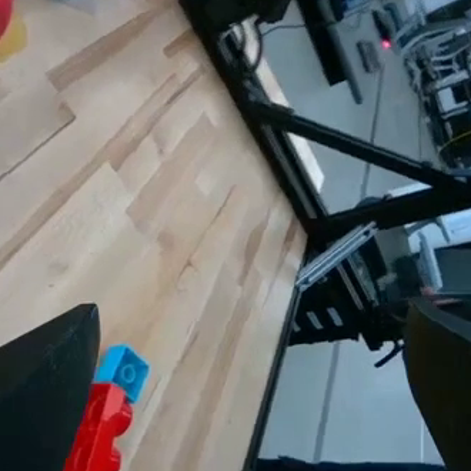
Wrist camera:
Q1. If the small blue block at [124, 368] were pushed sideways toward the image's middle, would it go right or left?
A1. Right

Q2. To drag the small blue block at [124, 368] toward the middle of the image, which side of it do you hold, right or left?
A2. Right

